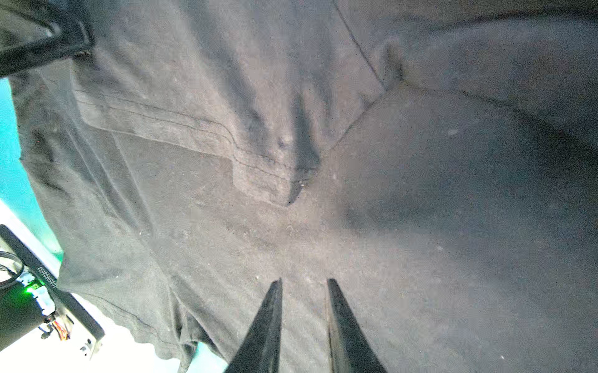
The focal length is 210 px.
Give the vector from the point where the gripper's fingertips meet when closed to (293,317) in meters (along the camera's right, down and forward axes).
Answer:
(-0.003, 0.043, 0.054)

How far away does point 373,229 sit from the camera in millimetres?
113

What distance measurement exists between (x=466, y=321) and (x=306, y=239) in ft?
0.305

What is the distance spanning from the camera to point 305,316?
0.145m

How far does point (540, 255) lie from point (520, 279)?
0.54 inches

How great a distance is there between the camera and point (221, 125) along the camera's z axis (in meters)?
0.123

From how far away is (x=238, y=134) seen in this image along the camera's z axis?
0.113 metres

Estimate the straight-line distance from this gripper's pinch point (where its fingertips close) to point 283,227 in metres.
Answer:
0.043

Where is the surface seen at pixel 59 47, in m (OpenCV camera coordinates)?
(-0.139, -0.070, 0.121)

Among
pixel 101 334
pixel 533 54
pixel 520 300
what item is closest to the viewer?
pixel 533 54

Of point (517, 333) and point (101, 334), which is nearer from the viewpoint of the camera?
point (517, 333)

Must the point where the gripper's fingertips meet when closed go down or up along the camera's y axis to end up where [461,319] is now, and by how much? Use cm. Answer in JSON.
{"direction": "down", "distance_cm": 2.0}

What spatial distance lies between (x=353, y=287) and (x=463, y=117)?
10.1 centimetres

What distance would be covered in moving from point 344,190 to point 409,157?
34mm

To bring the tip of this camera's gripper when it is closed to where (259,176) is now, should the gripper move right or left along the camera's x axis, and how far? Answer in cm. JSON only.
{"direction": "left", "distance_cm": 2.1}

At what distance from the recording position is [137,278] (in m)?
0.202

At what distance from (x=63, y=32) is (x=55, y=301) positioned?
0.326m

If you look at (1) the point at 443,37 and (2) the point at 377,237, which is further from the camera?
(2) the point at 377,237

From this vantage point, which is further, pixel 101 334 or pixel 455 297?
pixel 101 334

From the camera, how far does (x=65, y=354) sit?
294mm

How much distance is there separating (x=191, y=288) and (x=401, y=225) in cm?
17.3

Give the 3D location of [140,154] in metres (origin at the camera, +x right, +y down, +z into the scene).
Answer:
(-0.116, -0.016, 0.153)

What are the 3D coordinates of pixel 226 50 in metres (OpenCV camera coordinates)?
(-0.038, -0.062, 0.109)

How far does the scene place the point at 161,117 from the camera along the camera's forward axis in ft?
0.445

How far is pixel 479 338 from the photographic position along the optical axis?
0.110 meters

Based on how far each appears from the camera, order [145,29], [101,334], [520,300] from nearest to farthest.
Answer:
[520,300], [145,29], [101,334]

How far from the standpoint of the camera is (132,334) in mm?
238
